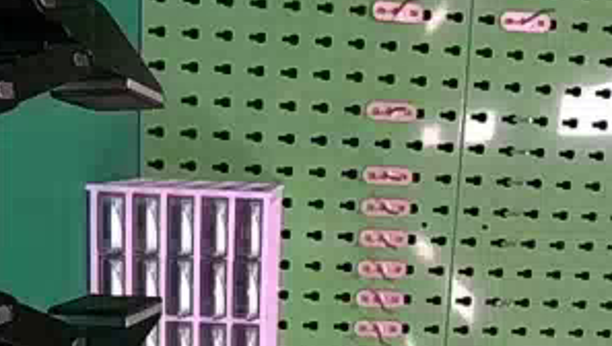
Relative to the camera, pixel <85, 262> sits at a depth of 22.2 in.
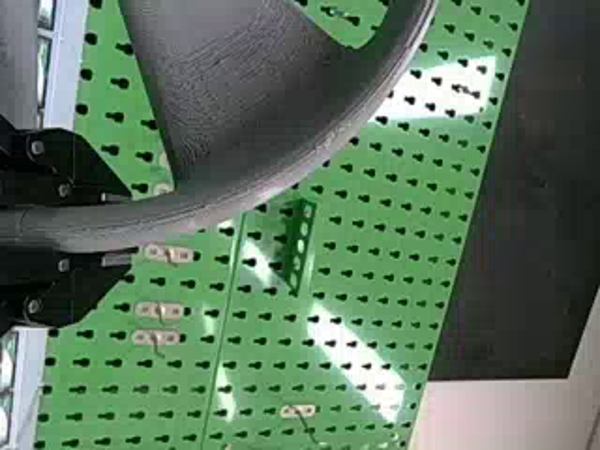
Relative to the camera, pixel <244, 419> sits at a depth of 30.6 in.
